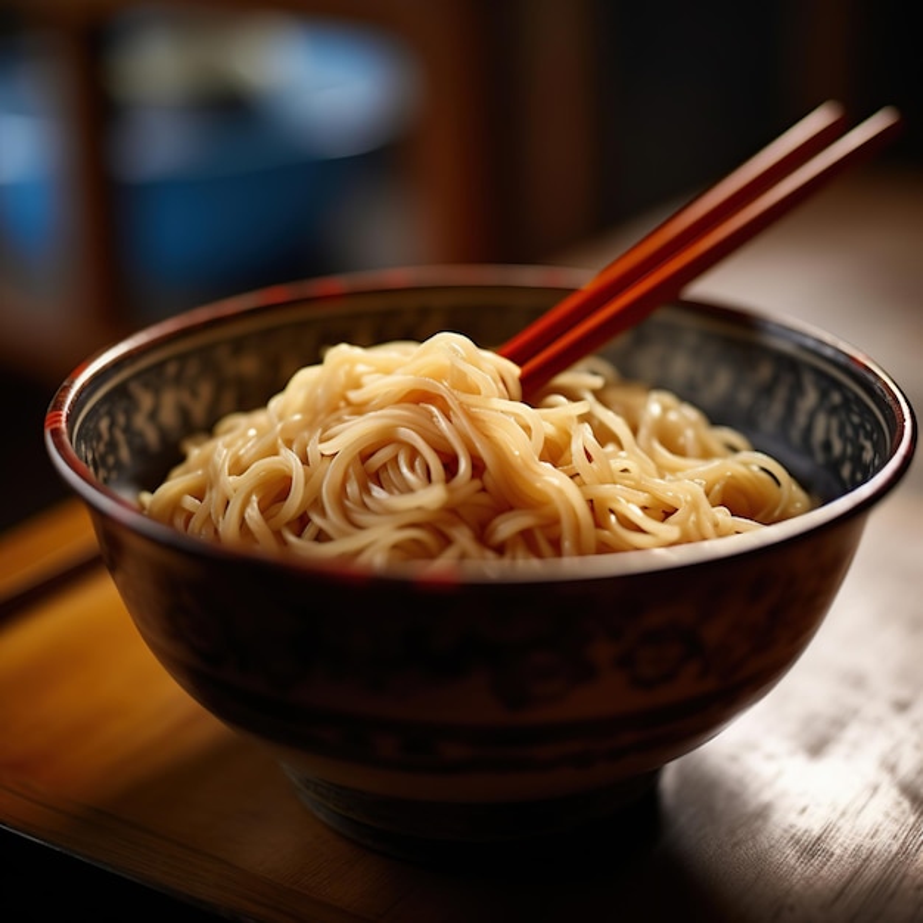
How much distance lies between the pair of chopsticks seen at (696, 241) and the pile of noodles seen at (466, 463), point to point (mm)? Approx. 98 millimetres.
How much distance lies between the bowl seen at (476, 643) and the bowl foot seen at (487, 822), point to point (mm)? Approx. 62 millimetres.
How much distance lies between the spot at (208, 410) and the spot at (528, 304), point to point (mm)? Approx. 89 millimetres.
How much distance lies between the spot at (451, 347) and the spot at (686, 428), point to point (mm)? Approx. 68 millimetres.
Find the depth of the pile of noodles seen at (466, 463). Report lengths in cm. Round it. Approx. 41 centimetres.
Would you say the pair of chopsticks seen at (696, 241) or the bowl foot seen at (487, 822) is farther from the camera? The pair of chopsticks.
